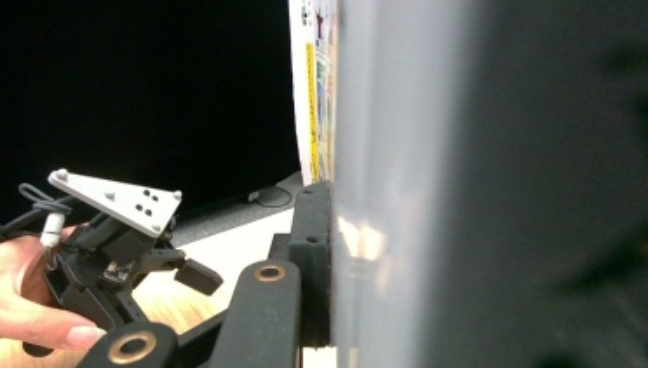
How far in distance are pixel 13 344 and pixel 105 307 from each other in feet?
0.566

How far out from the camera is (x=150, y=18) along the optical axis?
1.130 m

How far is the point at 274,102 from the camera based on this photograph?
4.989 ft

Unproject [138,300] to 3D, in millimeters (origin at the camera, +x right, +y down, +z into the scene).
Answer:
(-194, 122, 397)

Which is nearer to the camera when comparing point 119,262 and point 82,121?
point 119,262

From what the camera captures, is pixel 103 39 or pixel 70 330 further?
pixel 103 39

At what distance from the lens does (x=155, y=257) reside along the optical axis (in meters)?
0.320

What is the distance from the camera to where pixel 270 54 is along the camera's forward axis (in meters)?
1.423

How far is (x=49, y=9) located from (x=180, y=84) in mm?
383

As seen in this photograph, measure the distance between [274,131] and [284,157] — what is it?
0.468 ft

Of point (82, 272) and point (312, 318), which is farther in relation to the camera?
point (82, 272)

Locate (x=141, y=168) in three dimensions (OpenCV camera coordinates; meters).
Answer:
(-0.622, -0.053, 1.302)

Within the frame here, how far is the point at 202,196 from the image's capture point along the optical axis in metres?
1.507

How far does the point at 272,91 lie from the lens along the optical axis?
58.79 inches

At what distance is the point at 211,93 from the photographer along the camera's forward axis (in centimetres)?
134.8

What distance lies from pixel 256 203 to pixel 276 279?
1.677 m

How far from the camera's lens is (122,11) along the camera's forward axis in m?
1.081
